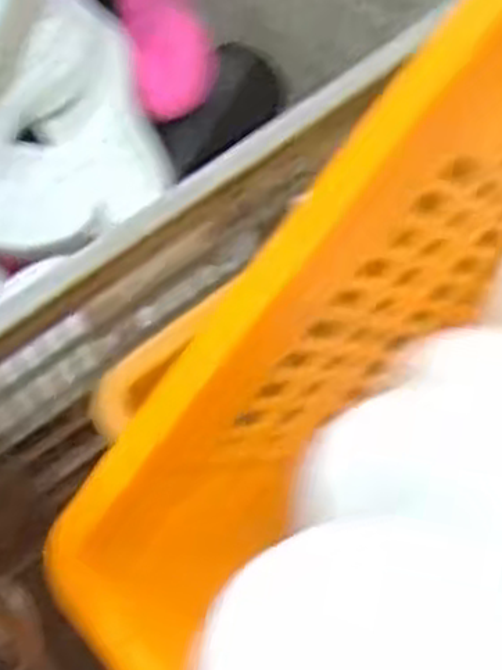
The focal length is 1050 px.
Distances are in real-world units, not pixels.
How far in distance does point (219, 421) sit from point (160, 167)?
518 millimetres

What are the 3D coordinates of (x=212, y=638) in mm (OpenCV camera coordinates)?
(-12, 94, 324)

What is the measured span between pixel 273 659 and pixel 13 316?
0.429m

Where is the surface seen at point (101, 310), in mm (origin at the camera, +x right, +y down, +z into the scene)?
(-110, -18, 784)

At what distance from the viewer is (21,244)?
929 millimetres

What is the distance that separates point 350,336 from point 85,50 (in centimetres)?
55.7

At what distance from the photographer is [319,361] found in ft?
1.817

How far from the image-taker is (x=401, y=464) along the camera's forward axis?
40.9 cm

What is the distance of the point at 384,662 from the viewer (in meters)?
0.327

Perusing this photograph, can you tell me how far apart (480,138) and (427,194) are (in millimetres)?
36

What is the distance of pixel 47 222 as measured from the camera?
0.934 m

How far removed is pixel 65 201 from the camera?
93.5cm

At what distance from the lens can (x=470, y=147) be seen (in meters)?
0.490

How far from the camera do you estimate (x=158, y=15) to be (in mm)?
1059

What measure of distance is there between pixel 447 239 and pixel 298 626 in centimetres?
29.0

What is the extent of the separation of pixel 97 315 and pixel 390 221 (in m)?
0.359

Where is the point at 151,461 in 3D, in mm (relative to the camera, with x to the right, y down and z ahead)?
(-45, 57, 477)

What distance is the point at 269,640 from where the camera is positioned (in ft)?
1.072
